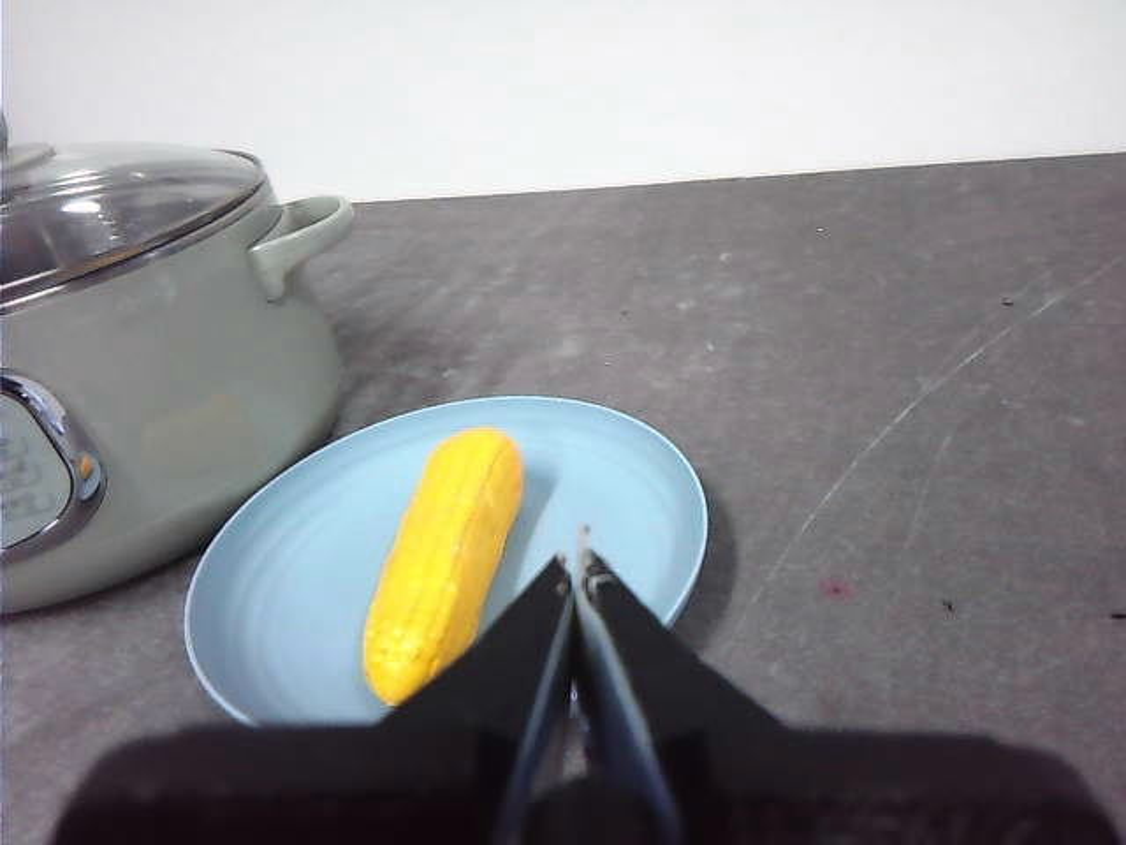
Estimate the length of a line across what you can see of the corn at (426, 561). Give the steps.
Actual size ≈ 3.9 cm
Edges: (390, 549), (490, 583)
Apparent size = √((490 - 390)² + (583 - 549)²) = 106 px
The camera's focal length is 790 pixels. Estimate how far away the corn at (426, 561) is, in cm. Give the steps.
Distance = focal length × actual size / apparent size = 790 × 3.9 / 106 = 29.1 cm
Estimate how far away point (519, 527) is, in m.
0.345
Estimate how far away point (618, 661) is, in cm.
9.2
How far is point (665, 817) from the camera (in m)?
0.071
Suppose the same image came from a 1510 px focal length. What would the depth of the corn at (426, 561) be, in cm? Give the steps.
Distance = focal length × actual size / apparent size = 1510 × 3.9 / 106 = 55.6 cm
